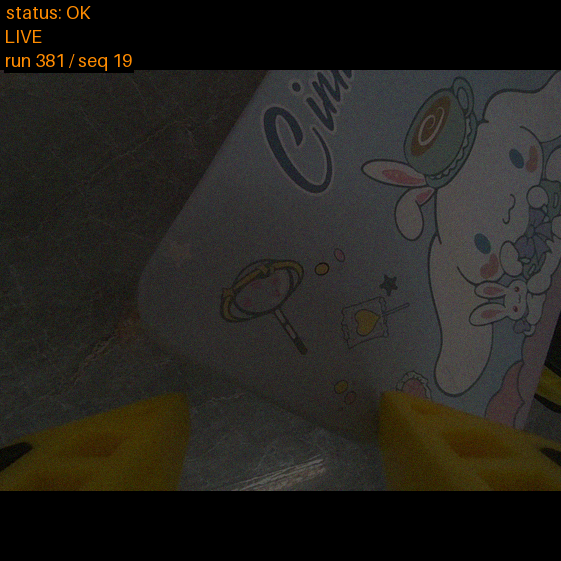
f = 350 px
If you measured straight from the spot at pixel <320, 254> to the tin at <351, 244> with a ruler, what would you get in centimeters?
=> 1.0 cm
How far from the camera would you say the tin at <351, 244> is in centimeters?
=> 9.0 cm
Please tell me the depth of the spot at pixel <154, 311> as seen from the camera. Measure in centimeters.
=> 7.4 cm
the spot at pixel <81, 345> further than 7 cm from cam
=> yes
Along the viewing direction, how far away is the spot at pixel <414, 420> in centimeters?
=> 7.3 cm
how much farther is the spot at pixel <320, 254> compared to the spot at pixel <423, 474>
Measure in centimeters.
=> 2.3 cm
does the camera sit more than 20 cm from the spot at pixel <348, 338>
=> no
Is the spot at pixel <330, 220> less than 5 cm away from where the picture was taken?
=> no
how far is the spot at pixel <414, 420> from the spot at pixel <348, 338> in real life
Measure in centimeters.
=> 2.4 cm
